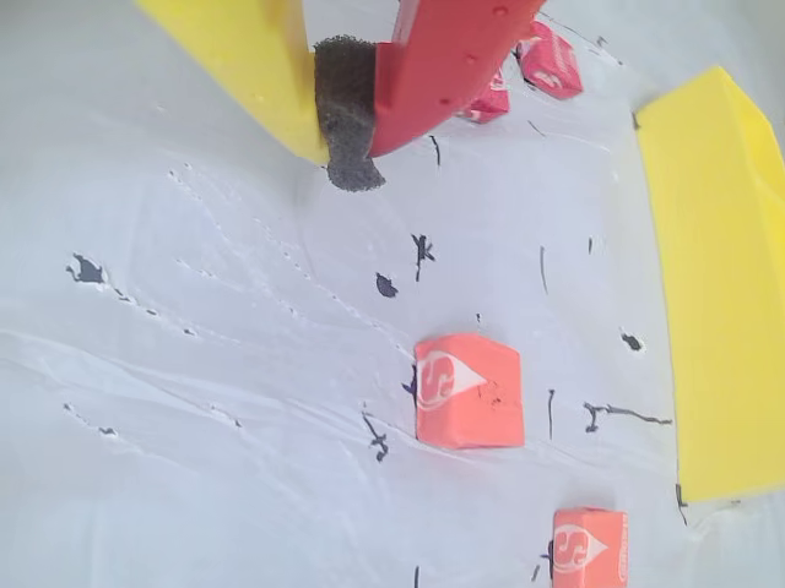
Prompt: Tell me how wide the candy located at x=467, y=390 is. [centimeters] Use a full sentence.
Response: The candy located at x=467, y=390 is approximately 10.0 cm in width.

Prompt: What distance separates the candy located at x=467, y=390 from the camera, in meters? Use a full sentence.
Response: The distance from the camera to the candy located at x=467, y=390 is 0.266 m.

